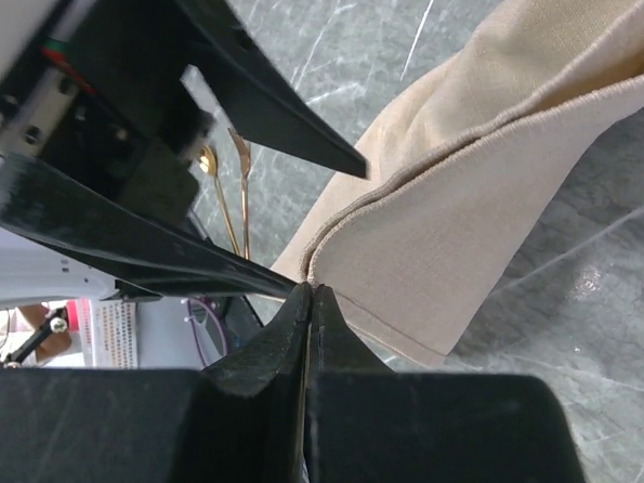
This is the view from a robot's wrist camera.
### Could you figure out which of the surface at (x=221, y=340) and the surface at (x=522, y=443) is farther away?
The surface at (x=221, y=340)

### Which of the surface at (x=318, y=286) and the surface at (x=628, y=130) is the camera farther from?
The surface at (x=628, y=130)

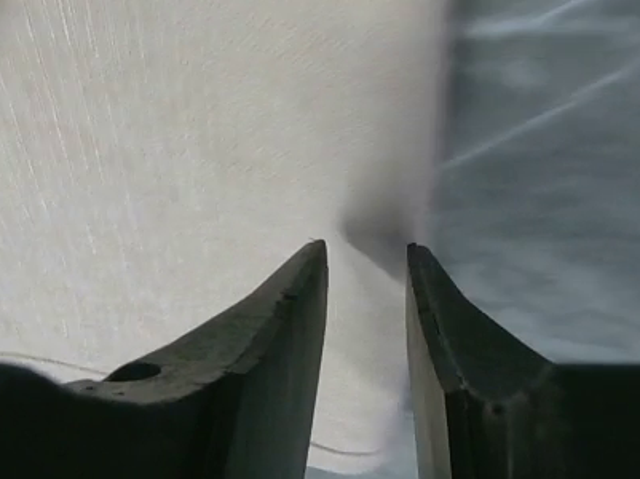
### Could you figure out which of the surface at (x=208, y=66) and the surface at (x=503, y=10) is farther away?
The surface at (x=208, y=66)

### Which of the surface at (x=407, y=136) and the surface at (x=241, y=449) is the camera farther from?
The surface at (x=407, y=136)

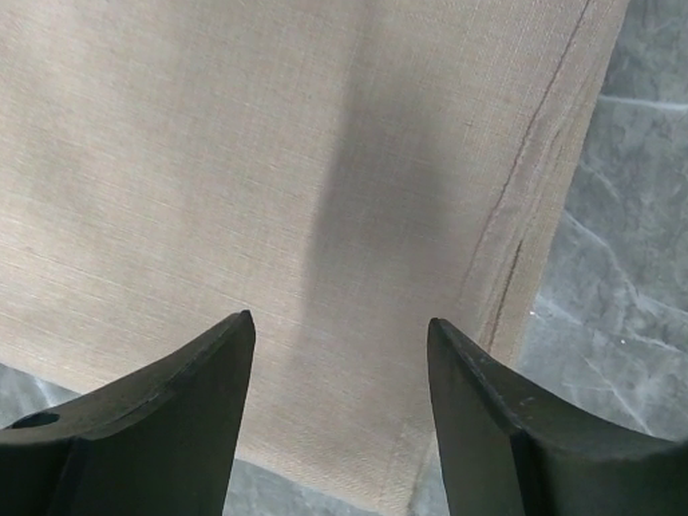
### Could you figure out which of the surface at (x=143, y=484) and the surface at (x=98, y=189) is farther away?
The surface at (x=98, y=189)

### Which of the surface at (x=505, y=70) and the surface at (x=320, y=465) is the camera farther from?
The surface at (x=320, y=465)

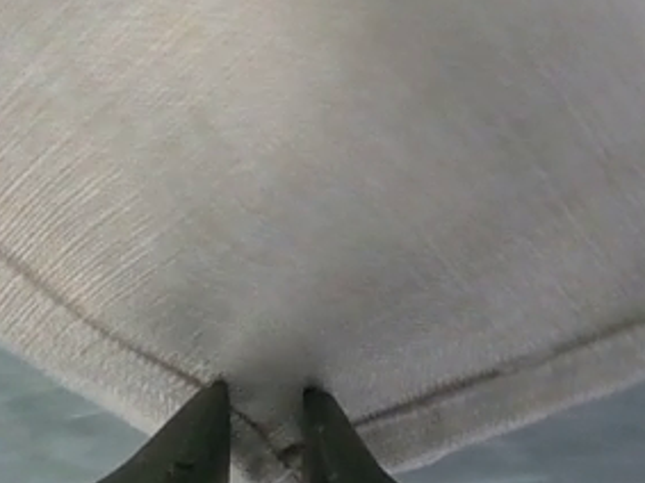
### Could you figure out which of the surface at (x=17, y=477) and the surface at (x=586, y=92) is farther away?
The surface at (x=17, y=477)

